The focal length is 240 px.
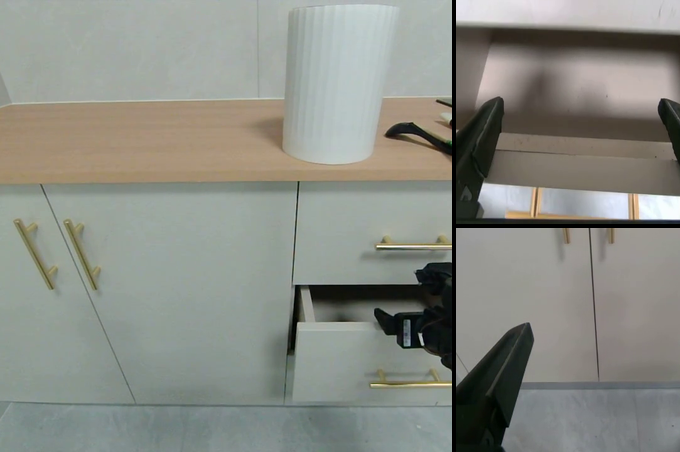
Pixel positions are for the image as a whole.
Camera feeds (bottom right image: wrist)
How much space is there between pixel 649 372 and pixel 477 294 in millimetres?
502

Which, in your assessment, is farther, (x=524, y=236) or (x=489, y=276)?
(x=489, y=276)

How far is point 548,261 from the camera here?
0.508 m

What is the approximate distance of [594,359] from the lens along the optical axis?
0.695 metres

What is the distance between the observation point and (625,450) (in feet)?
2.295

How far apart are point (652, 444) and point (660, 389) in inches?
8.05

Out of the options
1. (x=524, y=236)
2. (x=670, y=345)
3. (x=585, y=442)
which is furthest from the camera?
(x=585, y=442)

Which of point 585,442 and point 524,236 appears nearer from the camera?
point 524,236

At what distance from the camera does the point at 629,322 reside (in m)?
0.592

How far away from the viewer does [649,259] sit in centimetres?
47.5

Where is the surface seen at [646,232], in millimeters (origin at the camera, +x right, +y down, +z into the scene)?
(146, -201, 441)

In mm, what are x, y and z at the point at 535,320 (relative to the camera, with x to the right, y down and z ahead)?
(-78, -48, 619)

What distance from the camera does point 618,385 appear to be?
84.6 cm

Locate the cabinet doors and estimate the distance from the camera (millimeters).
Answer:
(588, 285), 535 millimeters

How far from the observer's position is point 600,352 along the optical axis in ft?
2.209

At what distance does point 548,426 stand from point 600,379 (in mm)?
225

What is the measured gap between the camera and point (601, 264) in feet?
1.629

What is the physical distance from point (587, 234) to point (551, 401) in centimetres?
57.4
